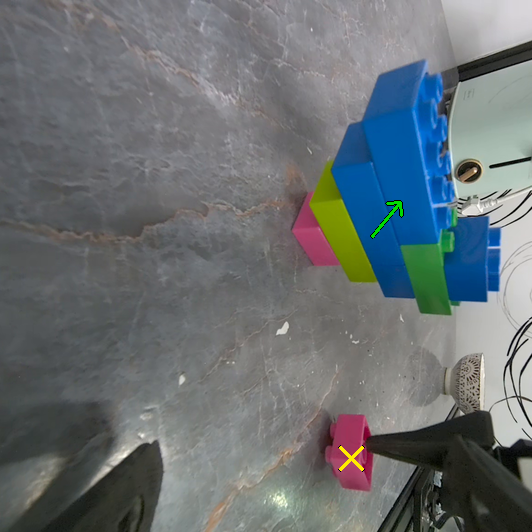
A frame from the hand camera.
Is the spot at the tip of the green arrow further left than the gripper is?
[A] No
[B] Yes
[A] No
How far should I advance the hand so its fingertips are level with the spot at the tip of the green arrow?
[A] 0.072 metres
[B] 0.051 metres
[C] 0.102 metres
[A] 0.072 metres
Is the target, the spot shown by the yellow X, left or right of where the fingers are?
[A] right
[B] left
[A] right
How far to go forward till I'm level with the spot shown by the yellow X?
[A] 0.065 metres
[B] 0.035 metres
[A] 0.065 metres
